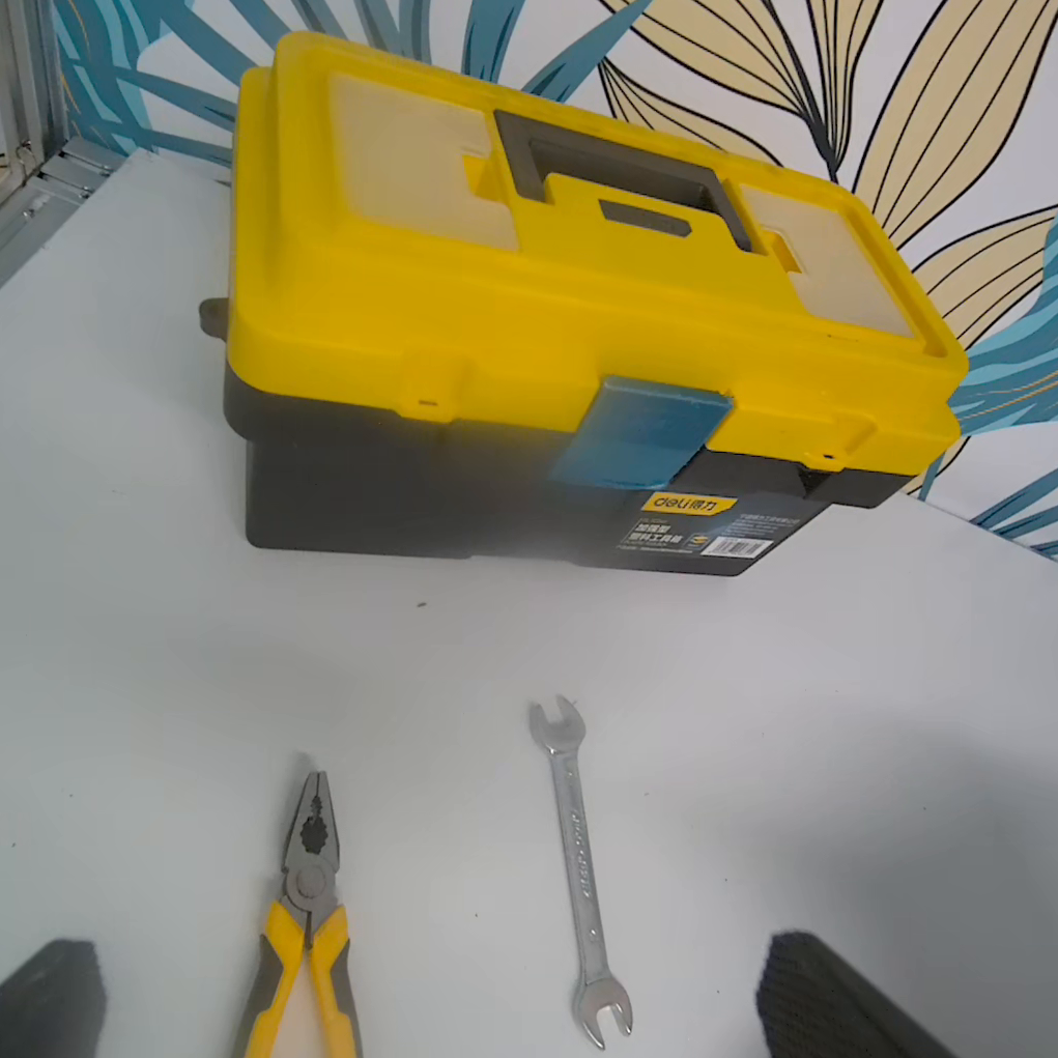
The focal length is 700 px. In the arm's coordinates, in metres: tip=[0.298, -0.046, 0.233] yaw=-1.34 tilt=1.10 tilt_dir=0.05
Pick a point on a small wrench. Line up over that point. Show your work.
Small wrench: pixel (564, 734)
Spot straight below the gripper: (237, 1029)
Error right in the picture ≈ 0.152 m
Error up in the picture ≈ 0.128 m
Picture right, in the arm's axes = (cos(yaw), sin(yaw)) = (cos(-1.34), sin(-1.34)) = (0.229, -0.973)
Picture up, in the arm's axes = (-sin(yaw), cos(yaw)) = (0.973, 0.229)
Move = error right × picture right + error up × picture up = 0.152 × (0.229, -0.973) + 0.128 × (0.973, 0.229) = (0.159, -0.119) m
Goal = tip + move = (0.298, -0.046) + (0.159, -0.119) = (0.457, -0.165) m
Distance to move = √(0.159² + (-0.119)²) = 0.199 m
Lined up before moving (within 0.02 m)? 0.199 ≥ 0.02, so no
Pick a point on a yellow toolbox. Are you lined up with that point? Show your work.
Yellow toolbox: pixel (584, 341)
Spot straight below the gripper: (237, 1029)
Error right in the picture ≈ 0.082 m
Error up in the picture ≈ 0.211 m
Picture right, in the arm's axes = (cos(yaw), sin(yaw)) = (cos(-1.34), sin(-1.34)) = (0.229, -0.973)
Picture up, in the arm's axes = (-sin(yaw), cos(yaw)) = (0.973, 0.229)
Move = error right × picture right + error up × picture up = 0.082 × (0.229, -0.973) + 0.211 × (0.973, 0.229) = (0.224, -0.031) m
Goal = tip + move = (0.298, -0.046) + (0.224, -0.031) = (0.522, -0.077) m
Distance to move = √(0.224² + (-0.031)²) = 0.226 m
Lined up (within 0.02 m)? 0.226 ≥ 0.02, so no
